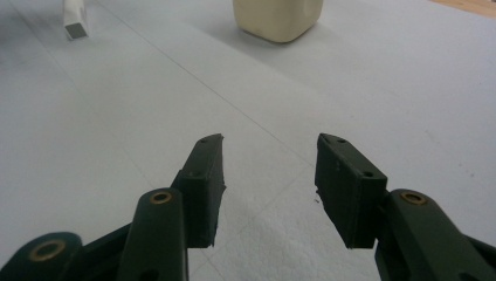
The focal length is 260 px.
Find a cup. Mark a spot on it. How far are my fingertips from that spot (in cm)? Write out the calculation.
Where the fingertips would meet: at (267, 155), depth ≈ 11.2 cm
Cup: at (279, 18), depth ≈ 24.6 cm
Forward = object depth - fingertip depth = 24.6 - 11.2 = 13.4 cm
Right of the fingertips ≈ 2.2 cm
Down from the fingertips ≈ -12.5 cm
Distance = sqrt(forward^2 + right^2 + down^2) = sqrt(13.4^2 + 2.2^2 + (-12.5)^2) = 18.5 cm
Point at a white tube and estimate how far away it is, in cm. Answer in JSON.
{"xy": [75, 20], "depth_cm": 29.4}
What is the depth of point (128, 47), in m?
0.289
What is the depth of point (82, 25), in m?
0.300
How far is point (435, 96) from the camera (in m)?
0.219
